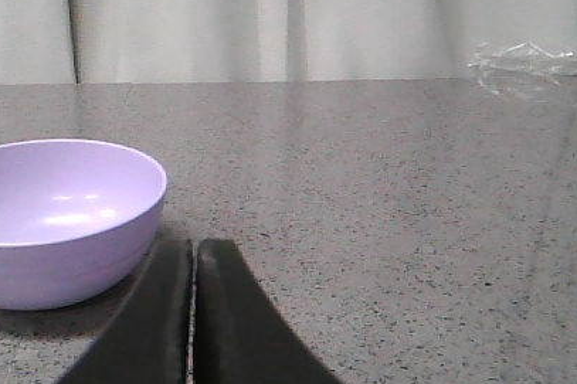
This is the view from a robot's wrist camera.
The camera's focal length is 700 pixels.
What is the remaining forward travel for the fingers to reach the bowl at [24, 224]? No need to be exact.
0.26 metres

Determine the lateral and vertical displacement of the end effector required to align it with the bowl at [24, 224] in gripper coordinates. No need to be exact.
left by 0.10 metres, down by 0.13 metres

